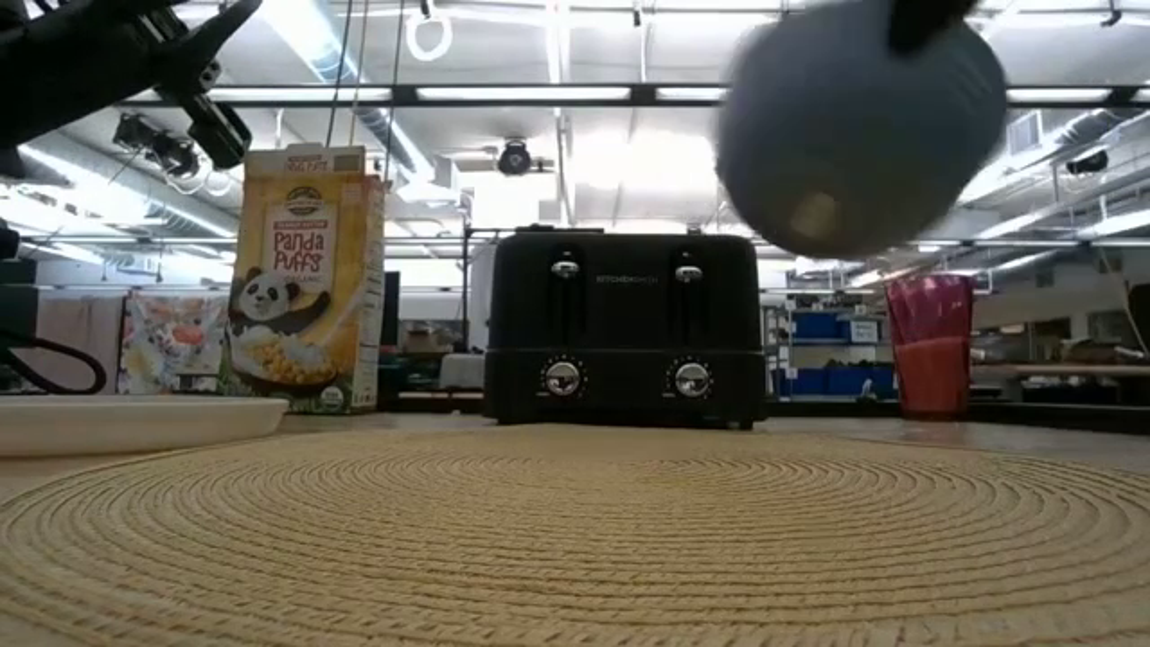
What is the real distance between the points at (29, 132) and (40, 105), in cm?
2.8
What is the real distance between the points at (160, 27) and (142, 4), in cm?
9.1
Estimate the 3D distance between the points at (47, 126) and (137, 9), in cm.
11.0
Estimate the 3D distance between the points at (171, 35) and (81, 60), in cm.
9.3
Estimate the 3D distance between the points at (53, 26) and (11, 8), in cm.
6.4
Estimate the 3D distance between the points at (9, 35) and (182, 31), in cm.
11.1
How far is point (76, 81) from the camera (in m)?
0.369
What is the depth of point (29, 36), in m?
0.357
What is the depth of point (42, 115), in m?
0.379
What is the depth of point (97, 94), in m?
0.381
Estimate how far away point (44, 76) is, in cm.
36.2
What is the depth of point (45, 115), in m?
0.380
